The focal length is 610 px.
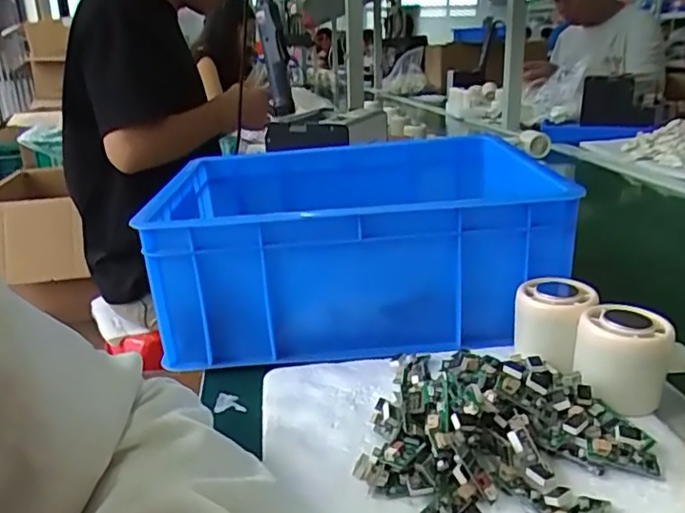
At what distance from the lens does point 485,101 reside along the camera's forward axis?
2.095 m

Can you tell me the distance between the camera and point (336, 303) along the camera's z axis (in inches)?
19.02

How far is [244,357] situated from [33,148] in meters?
1.545

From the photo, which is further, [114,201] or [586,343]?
[114,201]

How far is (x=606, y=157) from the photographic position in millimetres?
1266

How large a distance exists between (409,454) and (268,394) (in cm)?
14.0

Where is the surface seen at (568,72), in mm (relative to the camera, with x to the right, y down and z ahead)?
(577, -469, 1551)

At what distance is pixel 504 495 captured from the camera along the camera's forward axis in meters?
0.319

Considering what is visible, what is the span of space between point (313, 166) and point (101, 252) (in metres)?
0.551

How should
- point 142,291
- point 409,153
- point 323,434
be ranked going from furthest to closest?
point 142,291 → point 409,153 → point 323,434

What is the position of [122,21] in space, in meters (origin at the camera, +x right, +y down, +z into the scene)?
(-0.362, -0.387, 0.998)

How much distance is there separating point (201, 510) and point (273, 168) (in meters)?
0.495

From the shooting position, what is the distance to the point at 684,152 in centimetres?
113.7

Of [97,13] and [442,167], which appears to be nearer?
[442,167]

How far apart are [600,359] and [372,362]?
0.164 m

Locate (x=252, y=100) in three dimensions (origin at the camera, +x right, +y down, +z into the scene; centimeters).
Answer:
(-16.6, -28.8, 112.0)

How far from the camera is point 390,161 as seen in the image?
664 mm

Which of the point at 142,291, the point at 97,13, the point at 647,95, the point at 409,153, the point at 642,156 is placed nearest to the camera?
the point at 409,153

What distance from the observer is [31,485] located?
0.251m

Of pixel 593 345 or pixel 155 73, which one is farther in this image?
pixel 155 73

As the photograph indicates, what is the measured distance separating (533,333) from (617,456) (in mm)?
122

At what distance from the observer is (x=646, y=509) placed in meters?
0.311

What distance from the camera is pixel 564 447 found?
1.130 ft
